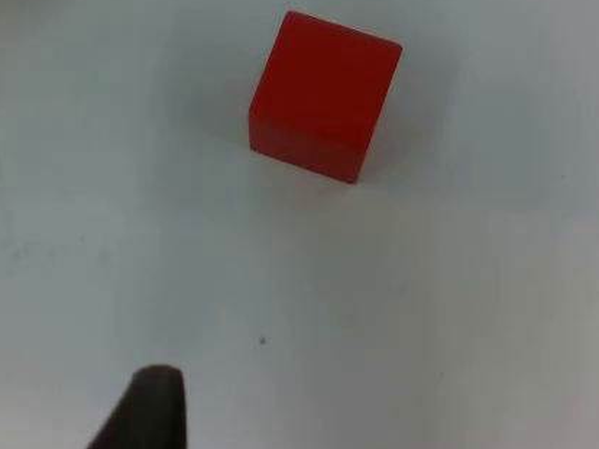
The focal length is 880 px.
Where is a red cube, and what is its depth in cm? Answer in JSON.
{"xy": [327, 77], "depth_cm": 34.5}
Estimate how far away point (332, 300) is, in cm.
36.8
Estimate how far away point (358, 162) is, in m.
0.35
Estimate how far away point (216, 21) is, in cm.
40.8
